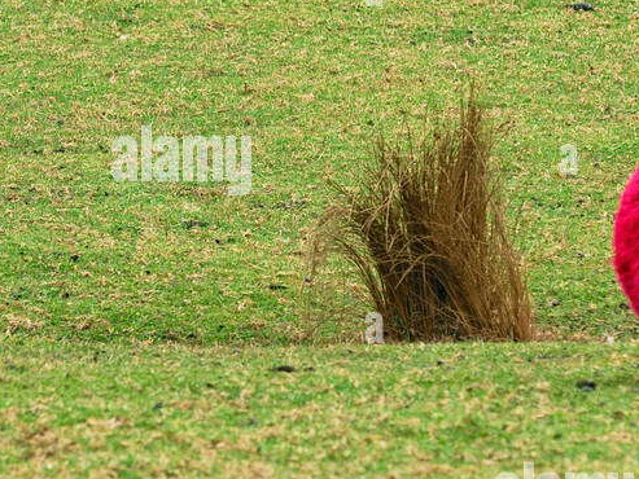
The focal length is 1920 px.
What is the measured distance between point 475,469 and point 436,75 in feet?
23.0

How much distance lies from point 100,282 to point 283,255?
0.97 metres

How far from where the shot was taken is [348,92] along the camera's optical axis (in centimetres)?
1210

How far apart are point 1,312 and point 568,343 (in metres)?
2.38

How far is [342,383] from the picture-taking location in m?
6.65

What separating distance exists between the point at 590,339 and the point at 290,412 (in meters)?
2.15

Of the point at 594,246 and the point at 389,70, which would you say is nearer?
the point at 594,246

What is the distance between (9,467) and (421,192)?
2.81m

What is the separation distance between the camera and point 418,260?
7.97m

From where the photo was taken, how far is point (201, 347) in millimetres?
7748

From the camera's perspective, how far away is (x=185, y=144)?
11140 mm

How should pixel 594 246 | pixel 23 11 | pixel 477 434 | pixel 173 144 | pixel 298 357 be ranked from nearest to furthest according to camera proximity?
1. pixel 477 434
2. pixel 298 357
3. pixel 594 246
4. pixel 173 144
5. pixel 23 11

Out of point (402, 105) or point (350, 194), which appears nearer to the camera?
point (350, 194)

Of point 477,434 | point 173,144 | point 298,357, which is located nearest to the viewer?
point 477,434

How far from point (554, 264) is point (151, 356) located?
2.46m

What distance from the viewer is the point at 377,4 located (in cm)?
1392

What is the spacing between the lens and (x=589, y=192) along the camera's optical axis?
1020cm

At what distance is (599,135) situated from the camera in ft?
36.9

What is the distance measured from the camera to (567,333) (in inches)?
319

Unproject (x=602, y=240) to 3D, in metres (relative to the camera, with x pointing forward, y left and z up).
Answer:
(9.38, -1.36, 0.00)

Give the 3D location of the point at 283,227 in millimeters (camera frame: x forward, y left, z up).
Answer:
(9621, 182, 62)

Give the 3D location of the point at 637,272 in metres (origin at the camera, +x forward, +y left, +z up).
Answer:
(6.74, -1.10, -0.11)

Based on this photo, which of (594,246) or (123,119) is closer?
(594,246)
